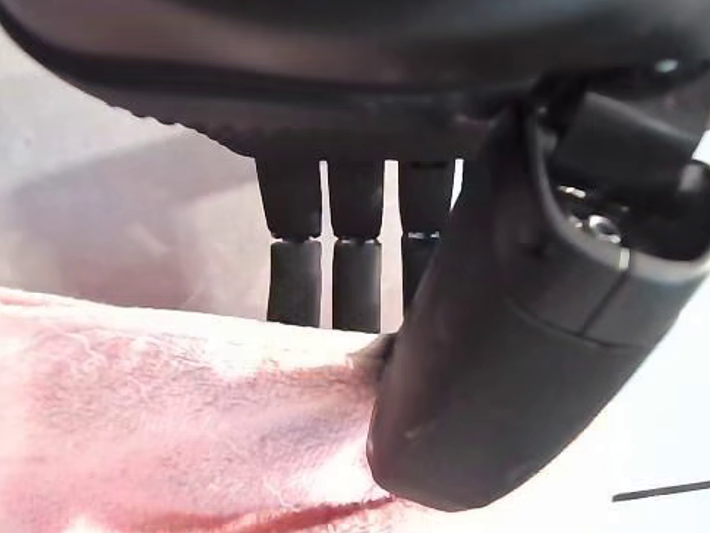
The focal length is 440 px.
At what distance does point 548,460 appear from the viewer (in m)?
0.061

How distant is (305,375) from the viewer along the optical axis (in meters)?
0.098

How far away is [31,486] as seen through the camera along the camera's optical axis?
12.6cm

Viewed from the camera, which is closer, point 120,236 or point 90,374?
point 90,374

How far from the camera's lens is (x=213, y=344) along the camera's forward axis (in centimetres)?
9.8

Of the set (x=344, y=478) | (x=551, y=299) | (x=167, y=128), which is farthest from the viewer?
(x=167, y=128)

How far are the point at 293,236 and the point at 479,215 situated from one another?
98 mm

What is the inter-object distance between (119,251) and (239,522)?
0.139 meters

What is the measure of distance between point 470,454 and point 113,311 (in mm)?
87

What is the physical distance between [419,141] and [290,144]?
0.026 metres

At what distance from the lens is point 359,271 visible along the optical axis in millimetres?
148

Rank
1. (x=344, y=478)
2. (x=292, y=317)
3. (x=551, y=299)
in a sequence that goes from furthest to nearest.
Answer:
(x=292, y=317) → (x=344, y=478) → (x=551, y=299)

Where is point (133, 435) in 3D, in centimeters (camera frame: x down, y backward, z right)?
(4.2, -11.3, -5.4)

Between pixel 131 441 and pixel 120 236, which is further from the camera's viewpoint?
pixel 120 236

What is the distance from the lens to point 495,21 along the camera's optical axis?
41 millimetres

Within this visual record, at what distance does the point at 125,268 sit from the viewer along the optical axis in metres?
0.208

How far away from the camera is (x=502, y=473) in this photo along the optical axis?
0.206 feet

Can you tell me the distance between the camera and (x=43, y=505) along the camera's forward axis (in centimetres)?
12.7

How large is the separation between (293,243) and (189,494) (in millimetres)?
74

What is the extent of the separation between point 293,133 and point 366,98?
0.029 meters

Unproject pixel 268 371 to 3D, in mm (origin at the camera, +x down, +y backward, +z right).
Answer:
(23, -97, -18)

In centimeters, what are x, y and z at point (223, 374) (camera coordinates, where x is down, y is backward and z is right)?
(2.4, -9.9, -2.8)

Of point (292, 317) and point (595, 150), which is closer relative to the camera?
point (595, 150)
